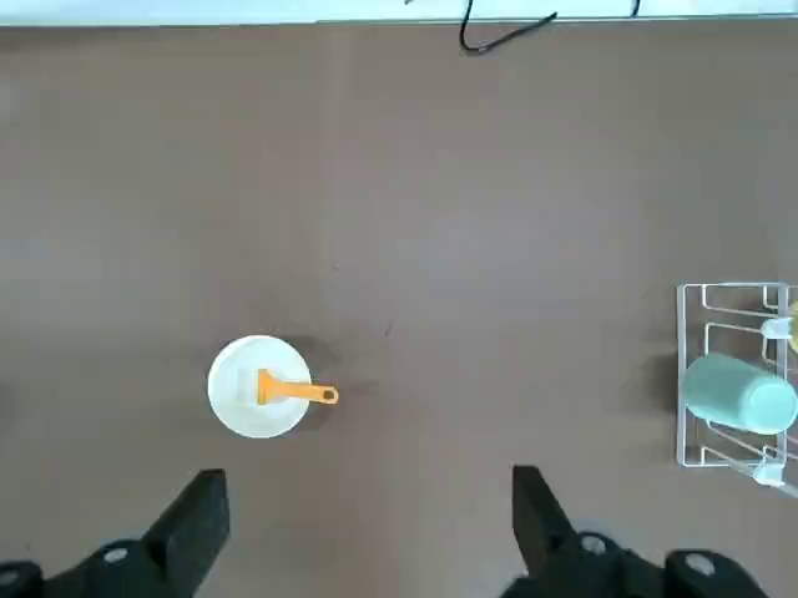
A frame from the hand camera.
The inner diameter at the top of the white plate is 10.8 centimetres.
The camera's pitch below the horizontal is 88 deg.
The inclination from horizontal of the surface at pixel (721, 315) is 2 deg.
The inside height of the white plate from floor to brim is 4.0 centimetres.
